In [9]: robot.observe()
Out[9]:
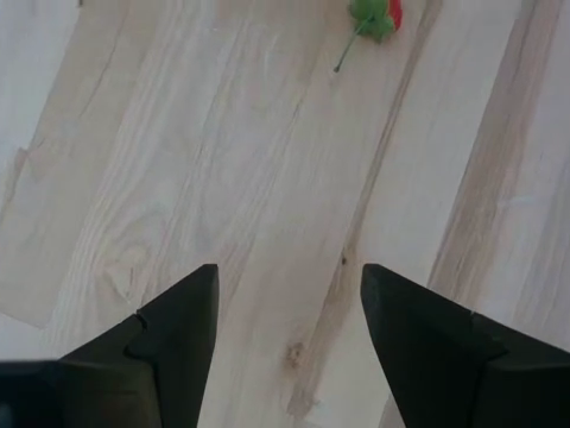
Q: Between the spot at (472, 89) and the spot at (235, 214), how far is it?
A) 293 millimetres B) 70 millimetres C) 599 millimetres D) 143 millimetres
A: D
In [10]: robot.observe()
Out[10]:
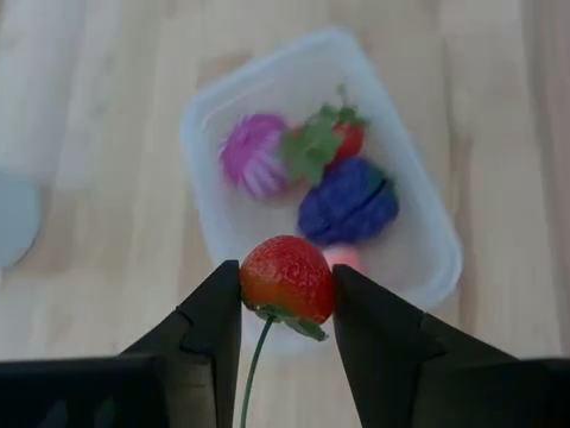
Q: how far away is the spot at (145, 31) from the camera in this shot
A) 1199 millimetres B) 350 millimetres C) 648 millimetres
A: B
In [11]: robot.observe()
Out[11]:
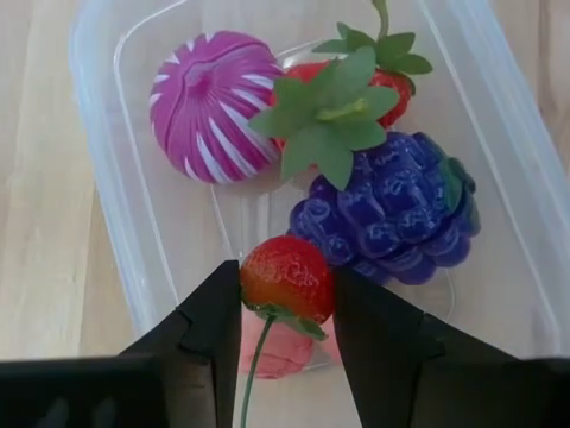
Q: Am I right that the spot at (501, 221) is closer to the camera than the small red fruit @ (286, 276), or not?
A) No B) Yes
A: A
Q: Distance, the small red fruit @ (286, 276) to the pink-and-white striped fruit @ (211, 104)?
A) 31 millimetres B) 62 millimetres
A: B
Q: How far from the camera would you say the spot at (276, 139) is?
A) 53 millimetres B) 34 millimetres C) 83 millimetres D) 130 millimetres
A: D
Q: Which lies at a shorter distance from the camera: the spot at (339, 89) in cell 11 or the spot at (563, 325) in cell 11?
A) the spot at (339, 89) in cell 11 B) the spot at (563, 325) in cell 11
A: A
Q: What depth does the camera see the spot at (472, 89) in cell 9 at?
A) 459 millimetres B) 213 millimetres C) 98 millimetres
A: B
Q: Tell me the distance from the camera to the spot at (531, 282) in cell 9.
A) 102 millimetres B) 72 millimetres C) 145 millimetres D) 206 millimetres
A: D
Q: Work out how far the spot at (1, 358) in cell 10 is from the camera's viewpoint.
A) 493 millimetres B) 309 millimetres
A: B
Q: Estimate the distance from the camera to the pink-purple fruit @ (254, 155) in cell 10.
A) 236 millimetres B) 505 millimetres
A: A
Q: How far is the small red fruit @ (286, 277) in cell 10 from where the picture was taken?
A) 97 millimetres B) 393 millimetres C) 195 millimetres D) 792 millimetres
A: A
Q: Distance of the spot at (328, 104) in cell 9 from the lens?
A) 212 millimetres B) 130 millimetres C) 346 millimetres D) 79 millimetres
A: A
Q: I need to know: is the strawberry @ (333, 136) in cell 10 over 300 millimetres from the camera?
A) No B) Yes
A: A
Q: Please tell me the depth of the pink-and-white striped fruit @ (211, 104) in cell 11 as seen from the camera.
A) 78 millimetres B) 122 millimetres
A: B
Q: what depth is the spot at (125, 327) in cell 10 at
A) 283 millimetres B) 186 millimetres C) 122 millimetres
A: A
